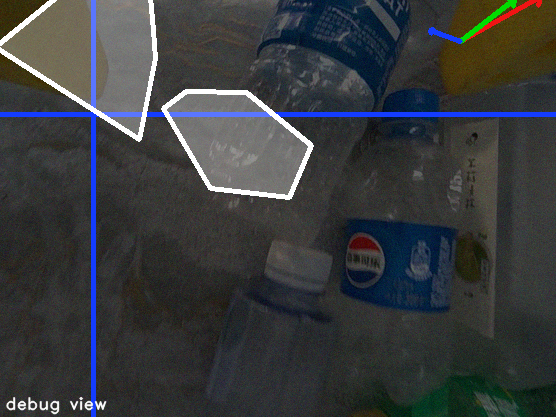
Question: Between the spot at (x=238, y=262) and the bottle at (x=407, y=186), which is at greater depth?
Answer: Of the spot at (x=238, y=262) and the bottle at (x=407, y=186), the one farther from the camera is the spot at (x=238, y=262).

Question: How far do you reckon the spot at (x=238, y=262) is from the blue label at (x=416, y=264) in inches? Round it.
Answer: In the real scene, the spot at (x=238, y=262) and the blue label at (x=416, y=264) are separated by 4 in, point to point.

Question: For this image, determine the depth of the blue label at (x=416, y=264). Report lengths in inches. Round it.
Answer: The z-distance from the camera to the blue label at (x=416, y=264) is 6 in.

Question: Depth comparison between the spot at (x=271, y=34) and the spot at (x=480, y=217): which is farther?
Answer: Between the spot at (x=271, y=34) and the spot at (x=480, y=217), the greater distance from the camera belongs to the spot at (x=480, y=217).

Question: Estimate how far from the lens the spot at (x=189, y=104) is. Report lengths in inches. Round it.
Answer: Along the camera's viewing axis, the spot at (x=189, y=104) is 7 in out.

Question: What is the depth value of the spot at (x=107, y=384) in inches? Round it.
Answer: The z-distance from the camera to the spot at (x=107, y=384) is 7 in.

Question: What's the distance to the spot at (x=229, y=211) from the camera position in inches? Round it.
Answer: The depth at the spot at (x=229, y=211) is 7 in.

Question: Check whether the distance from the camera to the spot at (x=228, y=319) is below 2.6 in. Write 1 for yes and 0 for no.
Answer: 0

